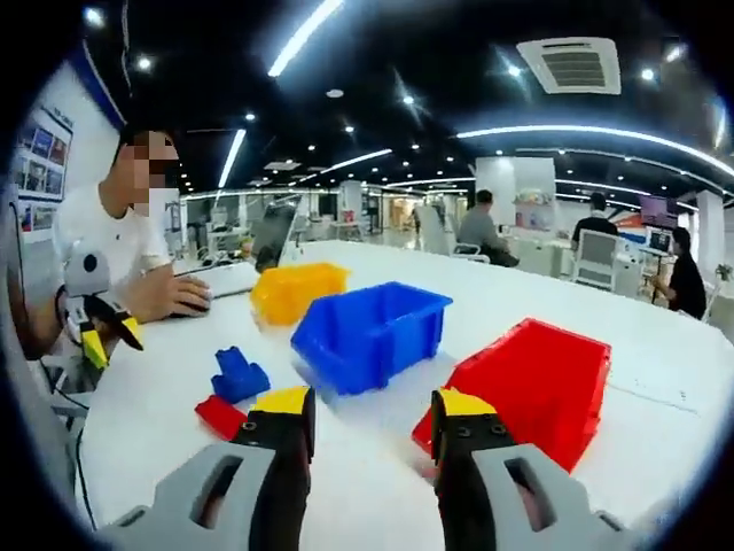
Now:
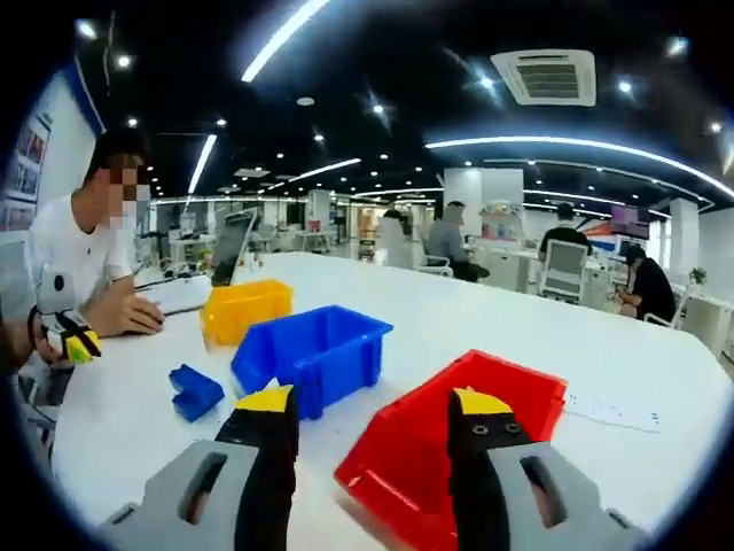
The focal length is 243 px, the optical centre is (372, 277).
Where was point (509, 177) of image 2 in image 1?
[541, 166]
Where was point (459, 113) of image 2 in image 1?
[489, 102]
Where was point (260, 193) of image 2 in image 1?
[292, 185]
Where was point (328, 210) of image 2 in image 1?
[360, 201]
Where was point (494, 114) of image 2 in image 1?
[523, 103]
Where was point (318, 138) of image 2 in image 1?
[348, 129]
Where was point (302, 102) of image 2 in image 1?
[331, 94]
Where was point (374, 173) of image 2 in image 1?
[405, 164]
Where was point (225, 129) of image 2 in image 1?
[254, 123]
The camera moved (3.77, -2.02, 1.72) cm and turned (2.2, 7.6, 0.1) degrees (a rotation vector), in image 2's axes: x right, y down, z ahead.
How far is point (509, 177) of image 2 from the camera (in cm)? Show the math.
Same point in image 1: (541, 166)
Lens distortion: too large to triangulate
Depth ~ 327.5 cm
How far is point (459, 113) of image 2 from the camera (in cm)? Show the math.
Same point in image 1: (489, 102)
Lens distortion: too large to triangulate
Depth ~ 259.6 cm
